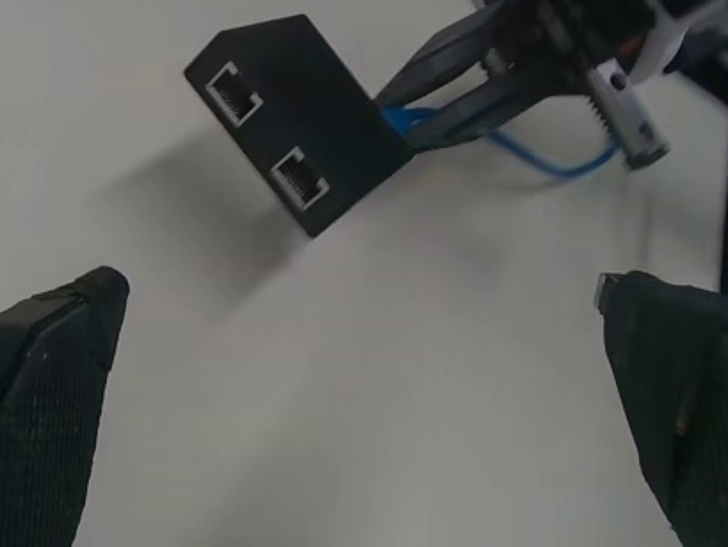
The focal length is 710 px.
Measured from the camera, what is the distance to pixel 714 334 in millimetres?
78

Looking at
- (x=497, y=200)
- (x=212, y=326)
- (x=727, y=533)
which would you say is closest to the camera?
(x=727, y=533)

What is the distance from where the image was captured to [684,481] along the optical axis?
0.082m

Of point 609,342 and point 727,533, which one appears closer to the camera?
point 727,533

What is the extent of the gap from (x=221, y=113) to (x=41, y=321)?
0.145 meters

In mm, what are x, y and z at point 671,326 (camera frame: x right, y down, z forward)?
(36, 6, 86)

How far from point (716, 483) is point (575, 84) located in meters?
0.199

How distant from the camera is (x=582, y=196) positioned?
0.388 meters

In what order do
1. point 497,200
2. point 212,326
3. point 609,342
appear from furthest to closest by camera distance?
point 497,200
point 212,326
point 609,342

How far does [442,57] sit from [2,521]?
236 mm

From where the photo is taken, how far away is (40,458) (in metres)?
0.070

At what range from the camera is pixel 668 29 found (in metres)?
0.236

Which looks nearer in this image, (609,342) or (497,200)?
(609,342)

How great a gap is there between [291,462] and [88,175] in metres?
0.105

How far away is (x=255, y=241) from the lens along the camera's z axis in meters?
0.231

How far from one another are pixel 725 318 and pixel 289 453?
0.440 feet

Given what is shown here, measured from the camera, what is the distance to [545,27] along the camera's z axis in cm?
24.1

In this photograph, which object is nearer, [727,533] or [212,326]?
[727,533]

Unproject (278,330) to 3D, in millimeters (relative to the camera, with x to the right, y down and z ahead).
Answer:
(-26, 17, 216)

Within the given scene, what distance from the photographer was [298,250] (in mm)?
240

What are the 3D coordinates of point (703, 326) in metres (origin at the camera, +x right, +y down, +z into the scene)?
(0.037, 0.006, 0.080)

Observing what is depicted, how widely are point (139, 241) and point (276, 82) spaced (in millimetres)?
63

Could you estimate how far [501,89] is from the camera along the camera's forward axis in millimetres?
257
